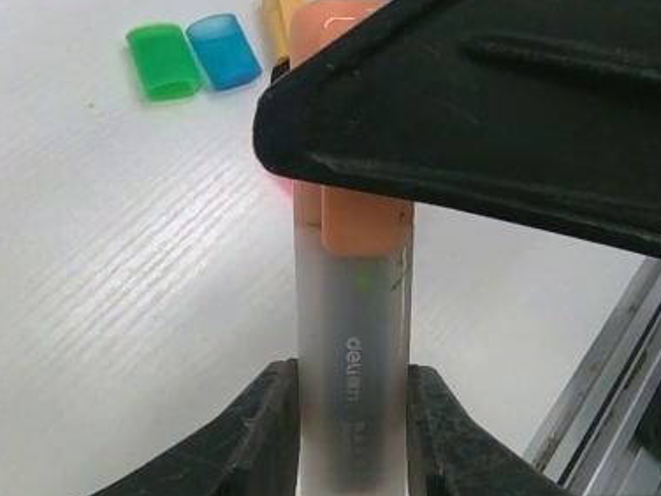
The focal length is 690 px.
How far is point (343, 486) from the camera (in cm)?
14.9
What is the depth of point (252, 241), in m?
0.317
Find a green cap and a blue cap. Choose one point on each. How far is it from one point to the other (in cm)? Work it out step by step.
Green cap: pixel (162, 58), depth ≈ 30.8 cm
Blue cap: pixel (222, 46), depth ≈ 32.2 cm
Offset across the image ≈ 2.6 cm
Depth offset = 32.2 - 30.8 = 1.4 cm
Straight-line distance = √(offset across the image² + depth offset²) = √(2.6² + 1.4²) = 3.0 cm
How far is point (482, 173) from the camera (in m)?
0.109
